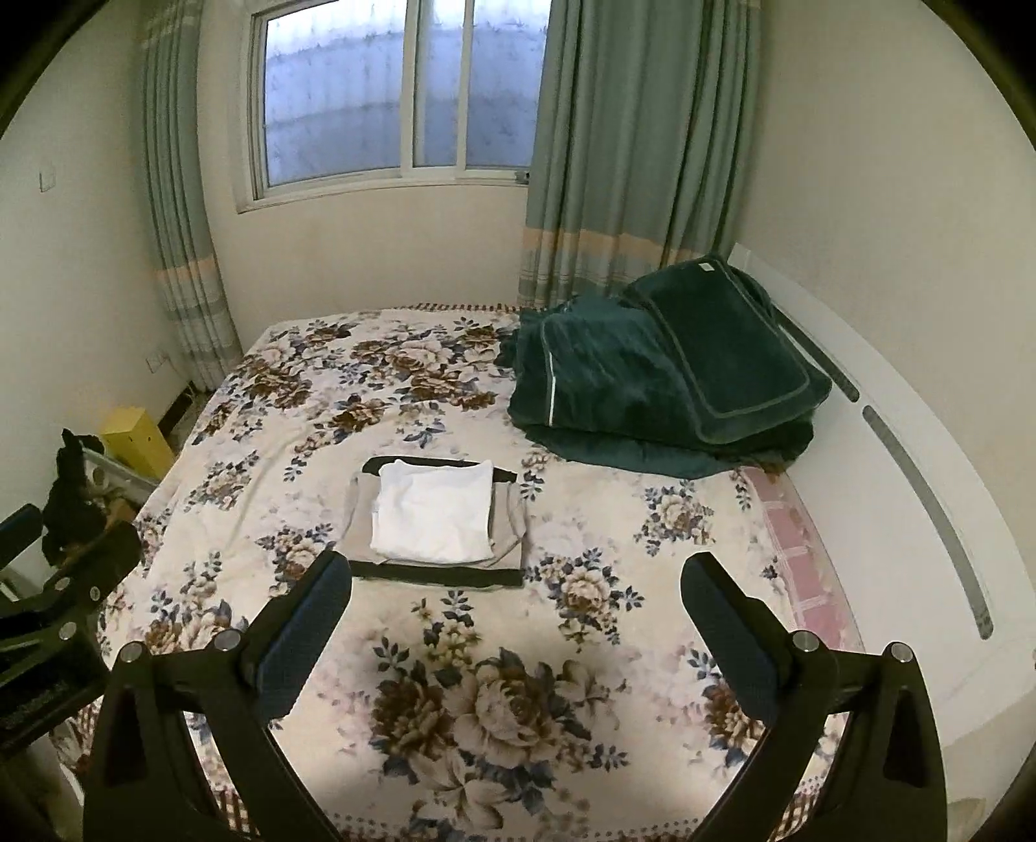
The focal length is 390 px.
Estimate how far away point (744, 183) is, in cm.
125.6
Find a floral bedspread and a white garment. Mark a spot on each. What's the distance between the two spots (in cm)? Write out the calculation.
Floral bedspread: at (570, 706), depth ≈ 63.6 cm
White garment: at (429, 513), depth ≈ 75.9 cm
Gap in the image plane ≈ 46.5 cm
Depth gap = 75.9 - 63.6 = 12.3 cm
Distance = √(gap in the image plane² + depth gap²) = √(46.5² + 12.3²) = 48.1 cm
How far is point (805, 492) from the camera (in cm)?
103.7
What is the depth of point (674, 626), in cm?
76.8
